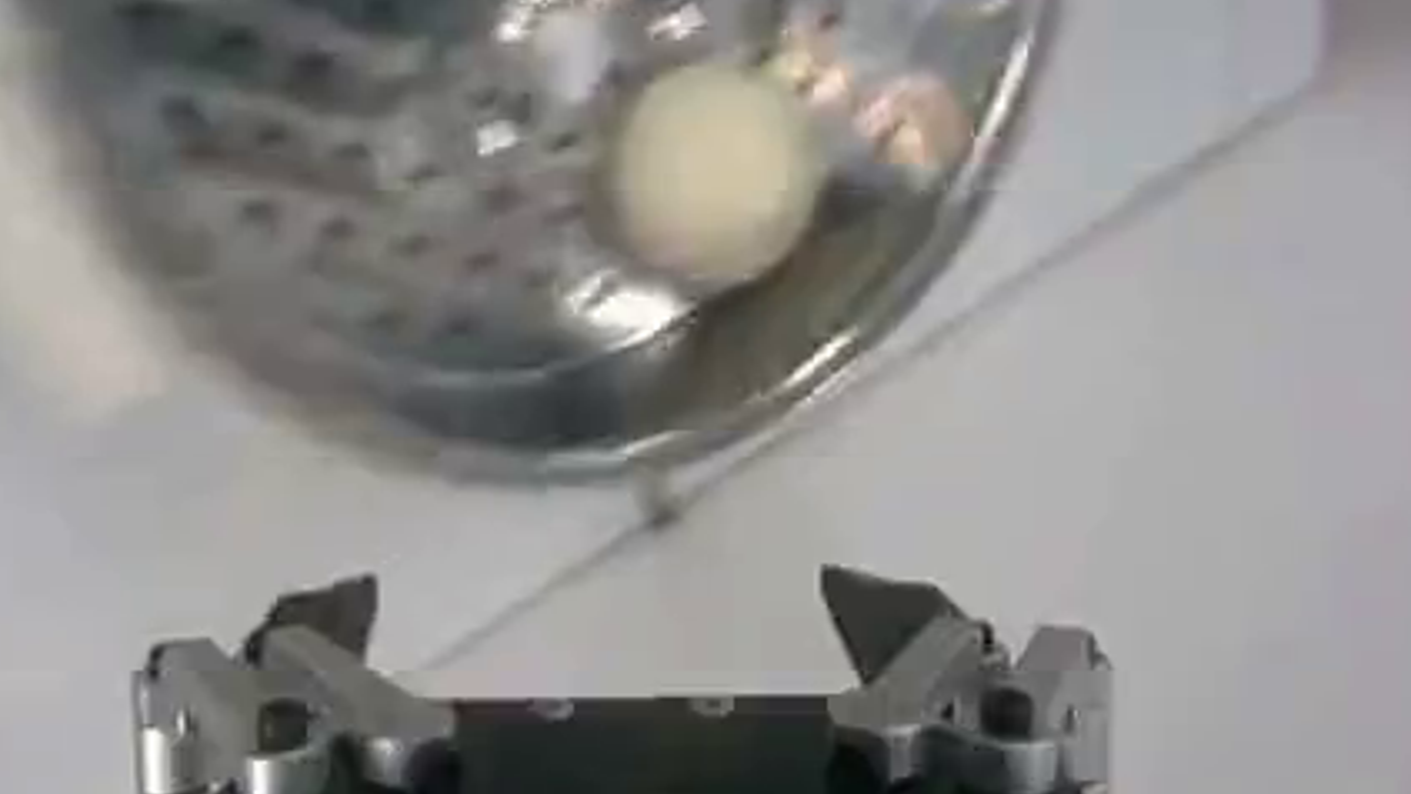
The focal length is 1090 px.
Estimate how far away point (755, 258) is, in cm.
34.2
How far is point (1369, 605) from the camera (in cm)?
43.8
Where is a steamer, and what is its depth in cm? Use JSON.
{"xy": [385, 81], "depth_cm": 32.4}
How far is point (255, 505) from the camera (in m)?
0.502
